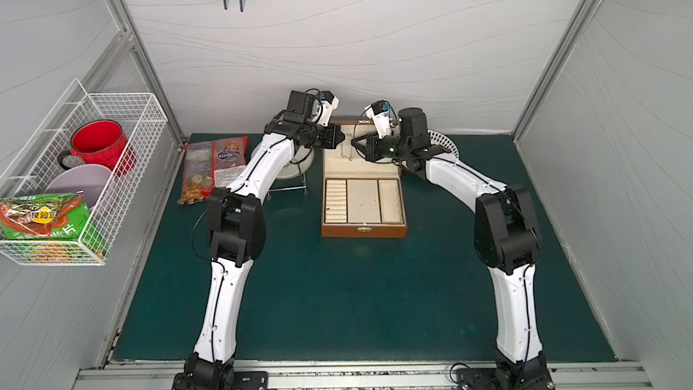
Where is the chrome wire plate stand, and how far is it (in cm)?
(304, 187), 106.8 cm
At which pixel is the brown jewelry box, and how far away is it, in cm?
(363, 198), 99.9 cm
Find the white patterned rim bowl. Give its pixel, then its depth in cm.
(435, 138), 120.1 cm
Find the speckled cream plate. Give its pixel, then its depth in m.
(301, 159), 0.904 m
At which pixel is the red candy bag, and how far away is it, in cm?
(209, 165), 109.5 cm
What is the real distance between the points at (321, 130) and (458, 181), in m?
0.36
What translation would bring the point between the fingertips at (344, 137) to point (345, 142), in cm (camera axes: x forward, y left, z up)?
0.8, -0.3, -1.3
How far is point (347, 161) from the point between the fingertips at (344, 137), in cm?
8.4
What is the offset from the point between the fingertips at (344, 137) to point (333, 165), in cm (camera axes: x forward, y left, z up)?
5.2, 3.2, -7.9
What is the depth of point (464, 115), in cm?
120.2
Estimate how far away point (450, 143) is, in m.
1.17
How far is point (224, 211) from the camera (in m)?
0.66
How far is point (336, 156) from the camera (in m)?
1.04
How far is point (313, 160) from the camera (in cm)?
103.9
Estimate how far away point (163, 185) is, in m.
1.17
